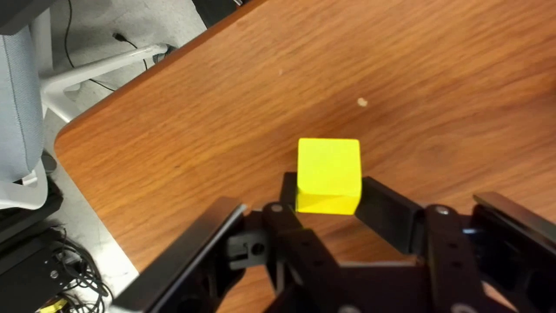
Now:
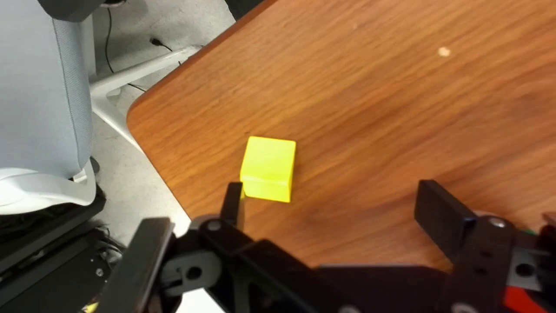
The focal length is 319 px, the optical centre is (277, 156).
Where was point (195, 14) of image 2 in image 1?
[161, 11]
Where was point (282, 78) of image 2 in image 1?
[210, 115]
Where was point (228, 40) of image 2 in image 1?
[157, 76]
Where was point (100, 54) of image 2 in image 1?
[59, 47]
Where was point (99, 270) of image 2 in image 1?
[54, 272]
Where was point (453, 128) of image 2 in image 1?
[371, 173]
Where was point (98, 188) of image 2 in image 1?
[53, 187]
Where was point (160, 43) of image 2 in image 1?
[124, 39]
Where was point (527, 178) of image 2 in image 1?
hidden
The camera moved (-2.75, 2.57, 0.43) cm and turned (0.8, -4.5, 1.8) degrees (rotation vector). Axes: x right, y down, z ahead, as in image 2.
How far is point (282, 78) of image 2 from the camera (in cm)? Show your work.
Match in image 1: (210, 115)
Lens distortion: small
Corrected for the turn = (210, 115) rotated by (-0.8, 4.5, -1.8) degrees = (235, 122)
Parallax in x = 235 - 282 = -47 px
Pixels from centre = 235 - 277 = -42 px
Depth = (focal length * move right - pixels from centre * move ahead) / parallax = (319 * (-2.75) - (-42) * 0.43) / (-47) = (-877.25 - (-18.06)) / (-47) = -859.19 / (-47) = 18.3 cm
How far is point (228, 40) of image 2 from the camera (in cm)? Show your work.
Match in image 1: (157, 76)
Lens distortion: small
Corrected for the turn = (157, 76) rotated by (-0.8, 4.5, -1.8) degrees = (183, 86)
Parallax in y = 86 - 40 = 46 px
Pixels from centre = 86 - 156 = -70 px
Depth = (focal length * move down - pixels from centre * move ahead) / parallax = (319 * 2.57 - (-70) * 0.43) / 46 = (819.83 - (-30.1)) / 46 = 849.93 / 46 = 18.5 cm
